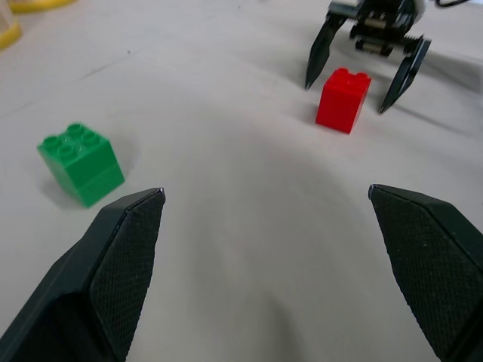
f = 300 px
which is deeper the green cube seen at (81, 162) or the red cube seen at (344, 99)

The red cube

width of the red cube seen at (344, 99)?

About 3.3 cm

what length is the red cube seen at (344, 99)

About 4.6 cm

